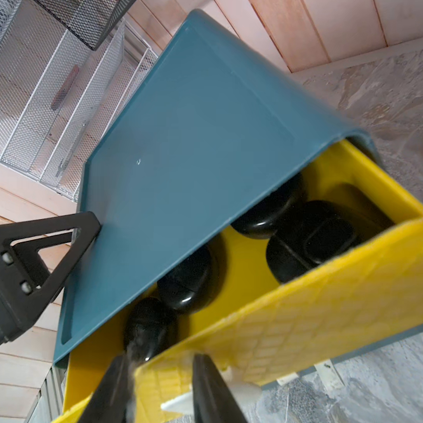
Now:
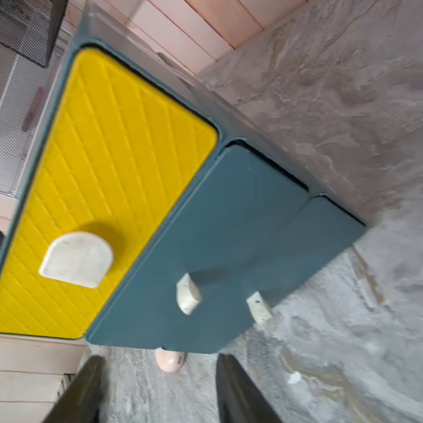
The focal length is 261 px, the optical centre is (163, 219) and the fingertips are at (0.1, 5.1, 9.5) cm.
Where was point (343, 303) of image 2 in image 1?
[414, 380]
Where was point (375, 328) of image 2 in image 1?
out of view
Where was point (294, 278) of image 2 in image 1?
[364, 345]
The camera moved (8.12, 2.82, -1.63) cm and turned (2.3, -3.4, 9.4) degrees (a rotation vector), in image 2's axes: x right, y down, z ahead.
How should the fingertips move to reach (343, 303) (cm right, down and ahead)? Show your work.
Same point in image 1: (414, 380)
Lens distortion: small
Corrected for the turn = (414, 380) rotated by (-2.3, 3.4, -9.4) degrees = (479, 357)
Disparity in x = 479 - 343 = 136 px
Pixels from centre = 479 - 163 = 316 px
Depth = (focal length * move right - pixels from centre * move ahead) / disparity = (261 * 8.12 - 316 * (-1.63)) / 136 = (2119.32 - (-515.08)) / 136 = 2634.4 / 136 = 19.4 cm
Right of the camera: about 13.4 cm
Down from the camera: about 5.8 cm
Offset = (right, down, depth) - fingertips = (13.4, 5.8, 19.4) - (0.1, 5.1, 9.5) = (13.3, 0.7, 9.9) cm
Between the fingers? no
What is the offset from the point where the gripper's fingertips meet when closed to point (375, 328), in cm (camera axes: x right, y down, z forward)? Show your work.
Same point in image 1: out of view, so can't triangulate
Estimated depth: about 17.9 cm
Right of the camera: about 14.6 cm
Down from the camera: about 7.0 cm
Offset = (right, down, depth) - fingertips = (14.6, 7.0, 17.9) - (0.1, 5.1, 9.5) = (14.5, 1.9, 8.4) cm
Between the fingers? no
